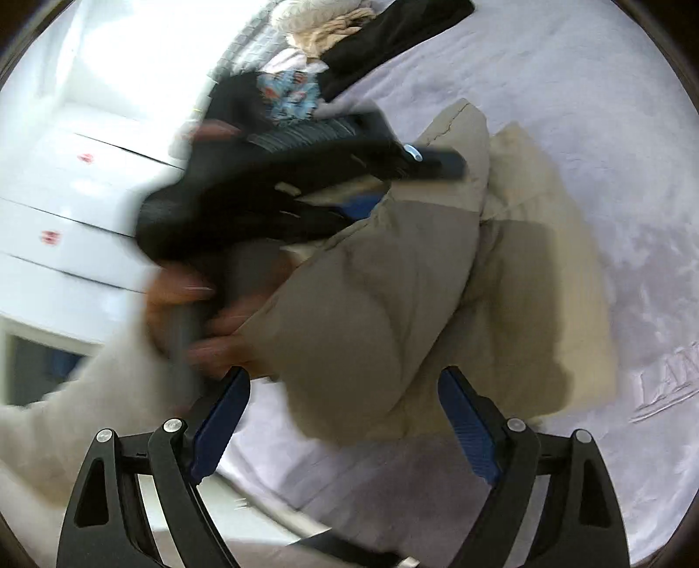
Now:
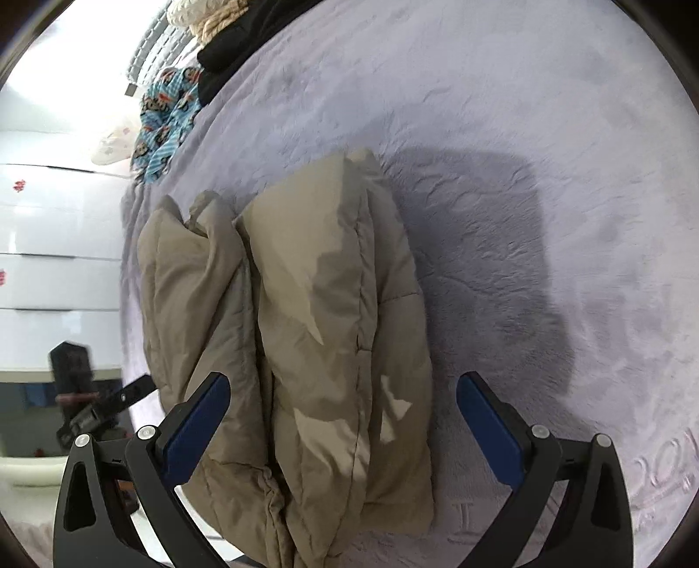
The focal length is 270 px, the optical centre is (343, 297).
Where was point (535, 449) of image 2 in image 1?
on the gripper
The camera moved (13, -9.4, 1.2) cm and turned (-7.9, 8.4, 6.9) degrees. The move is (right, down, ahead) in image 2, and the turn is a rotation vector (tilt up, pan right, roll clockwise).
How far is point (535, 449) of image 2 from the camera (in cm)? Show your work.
Same point in image 1: it moves with the camera, so can't triangulate
Depth by eye ≈ 5.3 cm
